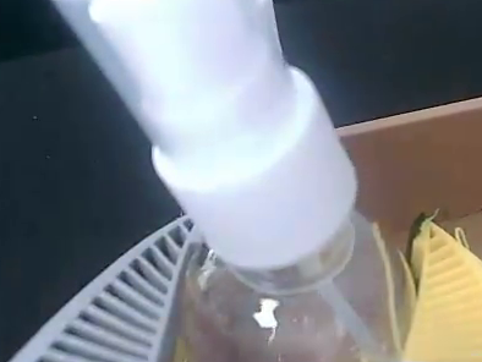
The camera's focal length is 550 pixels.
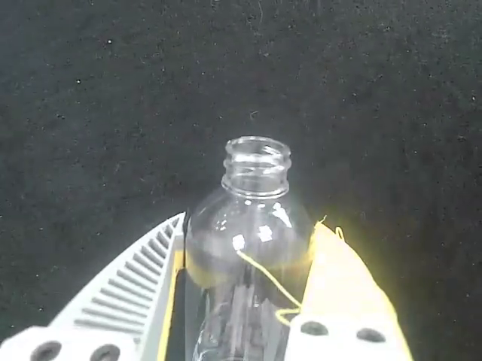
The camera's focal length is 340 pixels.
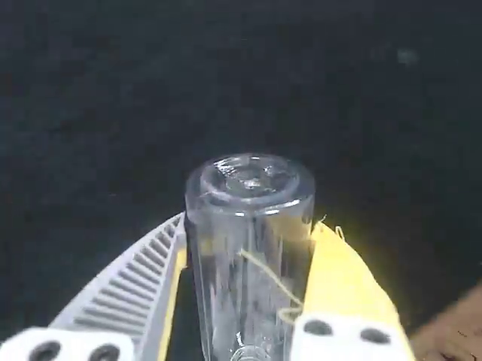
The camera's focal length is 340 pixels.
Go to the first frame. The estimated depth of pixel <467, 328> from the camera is 3.6 in.
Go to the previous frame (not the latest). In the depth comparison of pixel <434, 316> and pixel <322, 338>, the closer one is pixel <322, 338>.
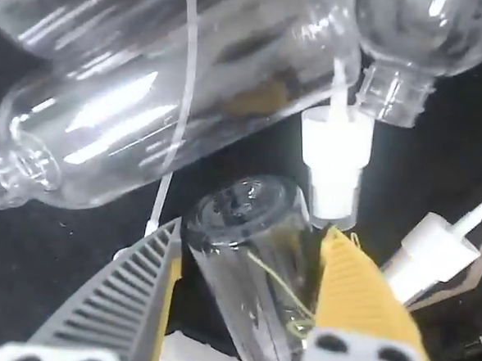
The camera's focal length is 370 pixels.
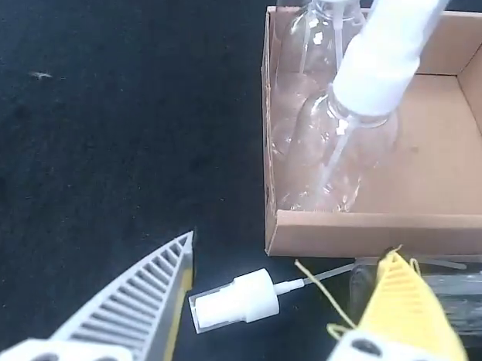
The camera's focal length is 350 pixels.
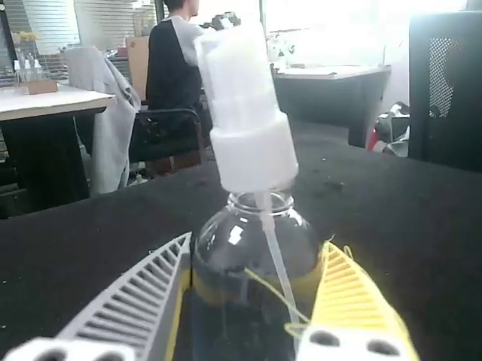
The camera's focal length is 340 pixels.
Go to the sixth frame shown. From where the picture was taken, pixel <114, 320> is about 3.4 in away.
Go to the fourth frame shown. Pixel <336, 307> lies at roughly 3.6 in from the camera.
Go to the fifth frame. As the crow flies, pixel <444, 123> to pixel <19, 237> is 11.4 in.
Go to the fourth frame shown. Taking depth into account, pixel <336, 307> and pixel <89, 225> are 4.1 in apart.
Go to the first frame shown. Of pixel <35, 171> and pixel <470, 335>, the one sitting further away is pixel <35, 171>.
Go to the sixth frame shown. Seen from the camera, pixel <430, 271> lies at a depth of 9.3 in.
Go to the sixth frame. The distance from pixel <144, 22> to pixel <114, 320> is 115.4 in.
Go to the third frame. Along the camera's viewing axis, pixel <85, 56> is 7.0 in out.
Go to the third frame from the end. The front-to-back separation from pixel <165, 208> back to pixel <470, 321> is 1.7 in.
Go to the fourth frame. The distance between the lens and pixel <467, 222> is 5.9 in.
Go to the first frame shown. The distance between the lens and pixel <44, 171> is 11.5 in.
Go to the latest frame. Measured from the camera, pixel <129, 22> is 102.8 in away.
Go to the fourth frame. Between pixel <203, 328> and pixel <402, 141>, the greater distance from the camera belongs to pixel <203, 328>.
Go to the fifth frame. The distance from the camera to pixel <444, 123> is 10.0 in.
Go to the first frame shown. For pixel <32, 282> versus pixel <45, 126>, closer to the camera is pixel <32, 282>.
